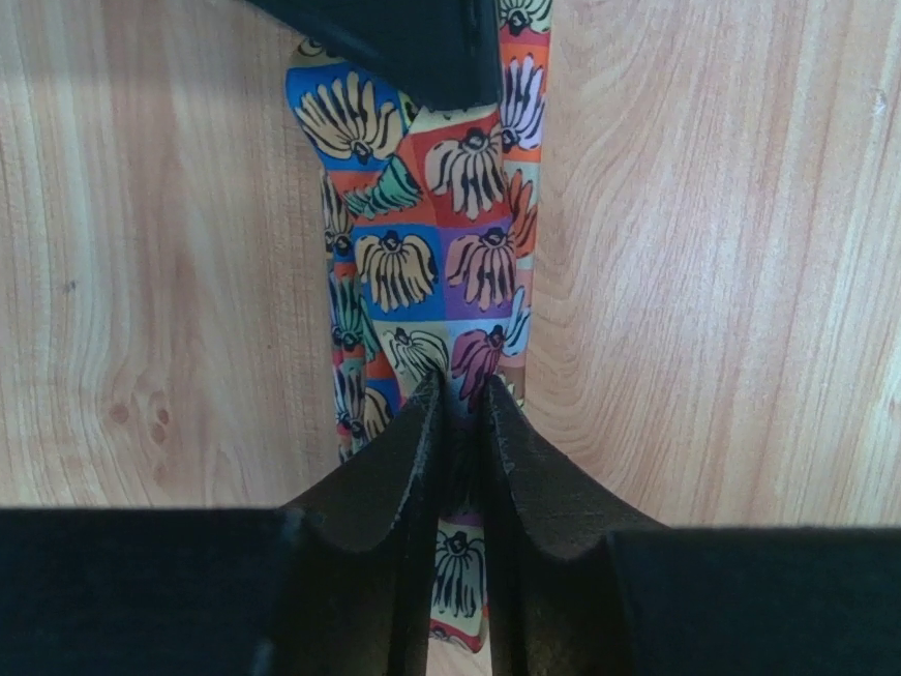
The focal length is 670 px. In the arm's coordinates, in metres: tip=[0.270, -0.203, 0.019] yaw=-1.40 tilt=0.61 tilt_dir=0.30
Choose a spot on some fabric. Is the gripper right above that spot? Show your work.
Fabric: pixel (432, 172)
Where the gripper would land: (469, 374)
Error right in the picture ≈ -0.006 m
Error up in the picture ≈ 0.049 m
Picture right, in the arm's axes = (cos(yaw), sin(yaw)) = (cos(-1.40), sin(-1.40)) = (0.170, -0.985)
Picture up, in the arm's axes = (-sin(yaw), cos(yaw)) = (0.985, 0.170)
Move = error right * picture right + error up * picture up = -0.006 * (0.170, -0.985) + 0.049 * (0.985, 0.170) = (0.047, 0.014) m
Goal = tip + move = (0.270, -0.203) + (0.047, 0.014) = (0.317, -0.189) m
Distance to move = sqrt(0.047^2 + 0.014^2) = 0.049 m
Lined up (within 0.02 m)? 0.049 >= 0.02, so no
